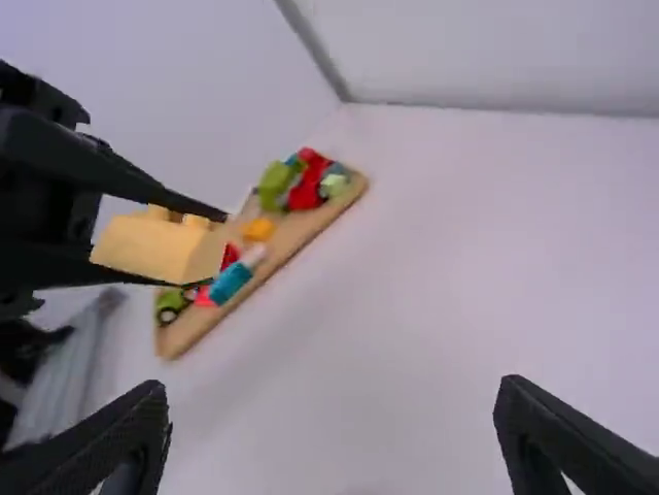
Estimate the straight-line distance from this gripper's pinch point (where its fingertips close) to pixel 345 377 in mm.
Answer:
257

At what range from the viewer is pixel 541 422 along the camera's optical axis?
0.07 meters

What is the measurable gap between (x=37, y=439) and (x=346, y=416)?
46.0 cm

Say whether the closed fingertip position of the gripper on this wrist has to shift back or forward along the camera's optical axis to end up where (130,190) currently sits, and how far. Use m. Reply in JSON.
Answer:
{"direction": "forward", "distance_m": 0.058}

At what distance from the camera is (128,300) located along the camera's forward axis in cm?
82.0

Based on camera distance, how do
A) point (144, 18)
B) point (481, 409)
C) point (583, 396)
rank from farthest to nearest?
point (144, 18)
point (481, 409)
point (583, 396)

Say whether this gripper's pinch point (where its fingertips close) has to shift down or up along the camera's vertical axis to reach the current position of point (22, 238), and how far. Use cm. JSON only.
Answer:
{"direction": "up", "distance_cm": 4.0}

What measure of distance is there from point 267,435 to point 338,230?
26.3 centimetres

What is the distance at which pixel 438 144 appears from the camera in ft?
1.73

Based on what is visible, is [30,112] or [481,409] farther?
[481,409]

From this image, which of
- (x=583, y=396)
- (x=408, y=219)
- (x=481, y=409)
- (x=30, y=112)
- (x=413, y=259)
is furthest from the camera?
(x=408, y=219)

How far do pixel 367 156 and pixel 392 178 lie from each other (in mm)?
112

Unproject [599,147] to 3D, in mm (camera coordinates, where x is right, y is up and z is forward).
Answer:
(240, 93, 357)

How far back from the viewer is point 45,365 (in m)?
0.73

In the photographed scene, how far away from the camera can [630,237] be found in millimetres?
279

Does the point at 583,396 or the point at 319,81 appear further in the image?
the point at 319,81

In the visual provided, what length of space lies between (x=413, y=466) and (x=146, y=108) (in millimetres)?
749

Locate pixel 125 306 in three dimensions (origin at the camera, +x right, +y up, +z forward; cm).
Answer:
(-41.3, -10.9, 80.7)

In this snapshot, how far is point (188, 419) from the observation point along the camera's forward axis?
429 mm

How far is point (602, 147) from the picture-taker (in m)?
0.35

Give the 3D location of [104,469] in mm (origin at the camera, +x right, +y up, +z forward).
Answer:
(-40, -38, 70)

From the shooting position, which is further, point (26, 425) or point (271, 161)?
point (271, 161)

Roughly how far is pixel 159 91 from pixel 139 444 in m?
0.80

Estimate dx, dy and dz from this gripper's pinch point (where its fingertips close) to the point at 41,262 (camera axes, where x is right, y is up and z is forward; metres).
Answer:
(-0.108, 0.031, 0.054)

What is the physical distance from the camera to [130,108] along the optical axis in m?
0.74

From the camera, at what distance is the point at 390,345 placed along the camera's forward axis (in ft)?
1.11

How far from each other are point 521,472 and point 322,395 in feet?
0.90
